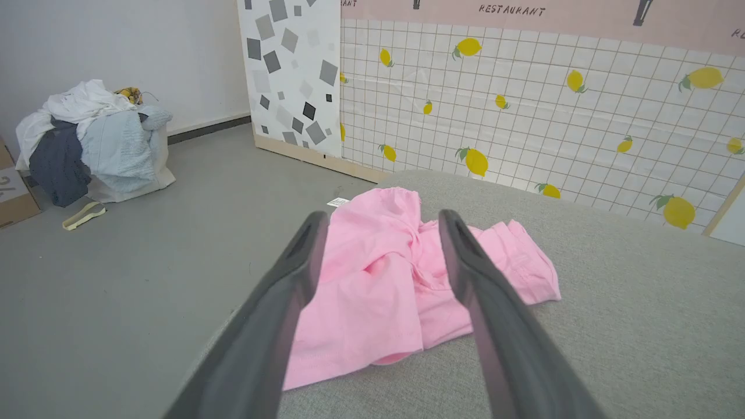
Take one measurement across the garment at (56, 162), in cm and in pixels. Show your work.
Actual size ≈ 23.9 cm
Opposite edges: (48, 131), (68, 204)
Size in pixels = sqrt((68 - 48)^2 + (204 - 131)^2) = 76 px
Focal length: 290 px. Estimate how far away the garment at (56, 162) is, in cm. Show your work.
Distance = focal length * actual size / size in pixels = 290 * 23.9 / 76 = 91.2 cm
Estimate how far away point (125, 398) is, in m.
0.512
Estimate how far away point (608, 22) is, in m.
0.654
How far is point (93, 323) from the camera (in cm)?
63.3
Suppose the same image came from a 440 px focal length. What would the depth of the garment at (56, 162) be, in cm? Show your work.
Distance = focal length * actual size / size in pixels = 440 * 23.9 / 76 = 138.4 cm
